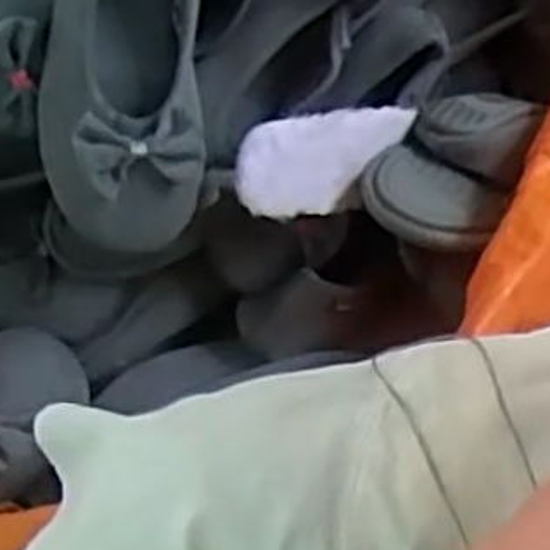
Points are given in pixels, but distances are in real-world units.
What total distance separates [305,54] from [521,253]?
0.656 ft

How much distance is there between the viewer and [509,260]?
69.7 centimetres

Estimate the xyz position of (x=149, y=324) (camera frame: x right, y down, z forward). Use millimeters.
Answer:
(-92, 37, 817)

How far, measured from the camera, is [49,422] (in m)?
0.497

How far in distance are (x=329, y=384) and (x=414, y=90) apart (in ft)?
1.373

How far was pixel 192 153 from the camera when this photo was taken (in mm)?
673

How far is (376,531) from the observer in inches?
15.35

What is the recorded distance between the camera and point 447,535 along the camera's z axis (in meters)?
0.386

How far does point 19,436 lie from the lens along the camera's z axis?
743 millimetres

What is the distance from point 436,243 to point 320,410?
1.172 ft

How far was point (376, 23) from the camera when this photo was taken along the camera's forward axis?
0.820 meters

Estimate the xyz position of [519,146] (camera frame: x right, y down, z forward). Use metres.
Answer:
(0.179, -0.094, 0.802)

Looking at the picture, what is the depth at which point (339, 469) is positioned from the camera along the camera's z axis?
40.2 centimetres

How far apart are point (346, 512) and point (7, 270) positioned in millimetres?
460

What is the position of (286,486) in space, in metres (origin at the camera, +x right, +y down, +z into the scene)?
(0.004, 0.077, 0.399)

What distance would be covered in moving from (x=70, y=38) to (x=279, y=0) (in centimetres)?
14.5

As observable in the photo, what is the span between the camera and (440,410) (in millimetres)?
407

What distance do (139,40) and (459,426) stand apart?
0.389 meters
